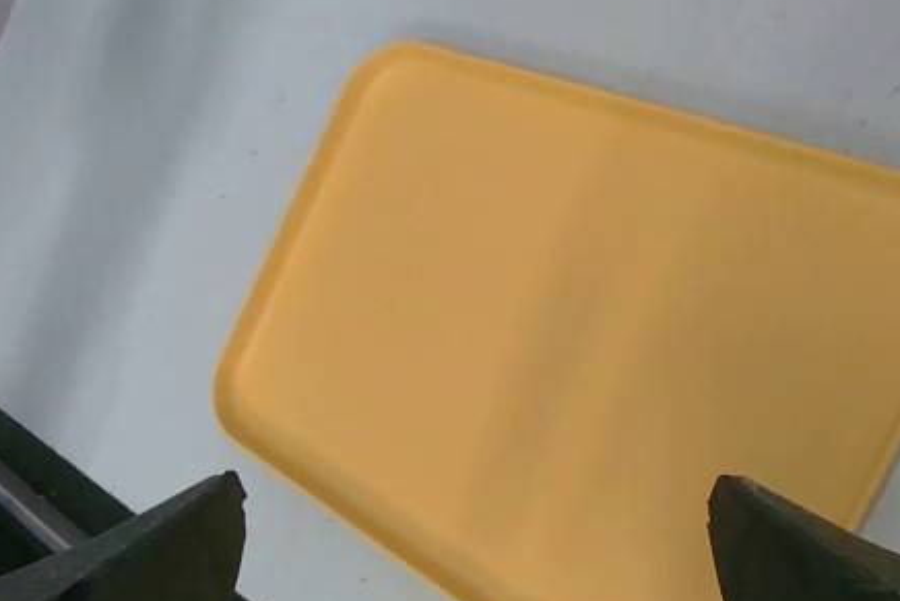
1. Along the approach vector, what's the offset from the TCP to the yellow tray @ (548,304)? No need to be exact.
17cm
2. Give the lateral move that would center the gripper on the yellow tray. No need to be exact.
right 3cm
